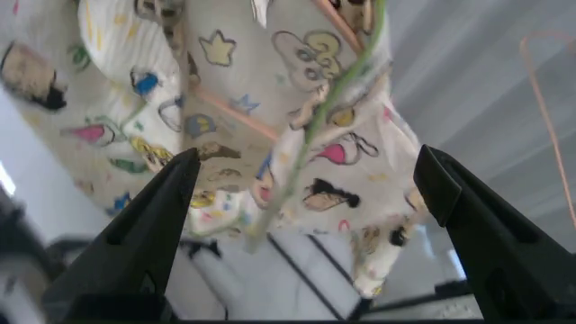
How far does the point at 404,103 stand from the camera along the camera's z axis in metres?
1.189

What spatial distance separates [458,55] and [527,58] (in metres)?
0.189

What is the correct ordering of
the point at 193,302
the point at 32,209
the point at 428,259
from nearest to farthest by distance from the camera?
the point at 193,302
the point at 32,209
the point at 428,259

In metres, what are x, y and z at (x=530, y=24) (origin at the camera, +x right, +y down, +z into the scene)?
(0.695, -0.378, 0.804)

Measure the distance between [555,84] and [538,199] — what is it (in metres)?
0.396

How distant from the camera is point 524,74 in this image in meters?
0.863

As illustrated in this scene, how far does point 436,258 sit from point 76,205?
1.489m

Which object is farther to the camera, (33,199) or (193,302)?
(33,199)

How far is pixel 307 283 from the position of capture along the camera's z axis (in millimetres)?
1115

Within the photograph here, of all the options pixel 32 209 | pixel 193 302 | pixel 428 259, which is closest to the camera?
pixel 193 302

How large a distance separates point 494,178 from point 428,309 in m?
0.554

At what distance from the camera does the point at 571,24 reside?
0.750 m

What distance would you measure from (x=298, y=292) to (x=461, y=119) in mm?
875

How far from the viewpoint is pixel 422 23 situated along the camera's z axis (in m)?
1.009

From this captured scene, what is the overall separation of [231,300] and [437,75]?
1.081 m

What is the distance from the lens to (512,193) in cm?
103.0

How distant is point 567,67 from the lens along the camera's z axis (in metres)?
0.790

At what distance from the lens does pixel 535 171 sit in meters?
0.953

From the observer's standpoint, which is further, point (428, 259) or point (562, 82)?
point (428, 259)

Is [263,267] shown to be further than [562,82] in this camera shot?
Yes

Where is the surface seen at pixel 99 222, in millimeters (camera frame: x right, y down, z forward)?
(-624, 214, 992)

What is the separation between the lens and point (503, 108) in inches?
37.17

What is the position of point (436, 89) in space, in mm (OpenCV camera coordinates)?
(572, -261, 1073)
